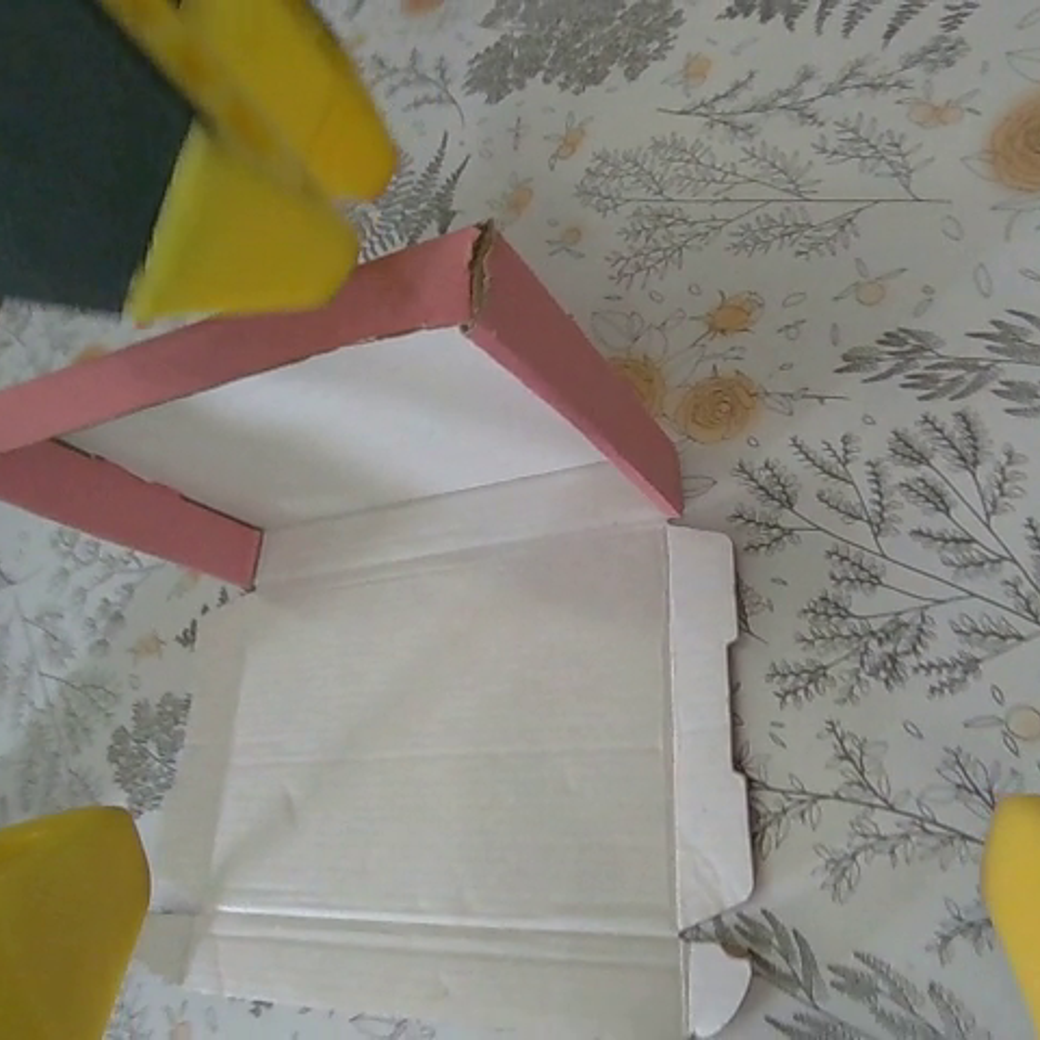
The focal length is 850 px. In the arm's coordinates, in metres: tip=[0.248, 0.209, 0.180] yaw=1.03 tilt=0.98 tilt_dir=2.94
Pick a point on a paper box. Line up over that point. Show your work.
Paper box: pixel (458, 800)
Going straight down, the gripper lands at: (839, 894)
Error right in the picture ≈ -0.121 m
Error up in the picture ≈ 0.034 m
Picture right, in the arm's axes = (cos(yaw), sin(yaw)) = (cos(1.03), sin(1.03)) = (0.515, 0.857)
Picture up, in the arm's axes = (-sin(yaw), cos(yaw)) = (-0.857, 0.515)
Move = error right · picture right + error up · picture up = -0.121 · (0.515, 0.857) + 0.034 · (-0.857, 0.515) = (-0.091, -0.086) m
Target = tip + move = (0.248, 0.209) + (-0.091, -0.086) = (0.157, 0.123) m
Distance to move = √((-0.091)² + (-0.086)²) = 0.125 m
Already lined up (within 0.02 m)? 0.125 ≥ 0.02, so no
